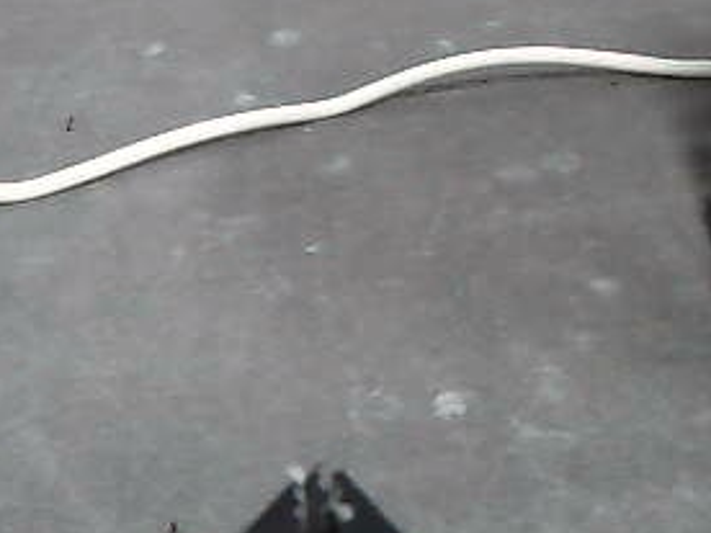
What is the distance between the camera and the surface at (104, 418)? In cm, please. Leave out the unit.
33
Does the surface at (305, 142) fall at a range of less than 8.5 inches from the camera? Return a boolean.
False
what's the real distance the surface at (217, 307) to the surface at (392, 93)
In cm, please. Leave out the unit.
17
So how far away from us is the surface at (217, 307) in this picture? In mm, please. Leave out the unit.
378
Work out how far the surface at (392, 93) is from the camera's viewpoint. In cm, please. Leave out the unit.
51
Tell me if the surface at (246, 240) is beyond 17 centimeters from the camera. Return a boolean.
True
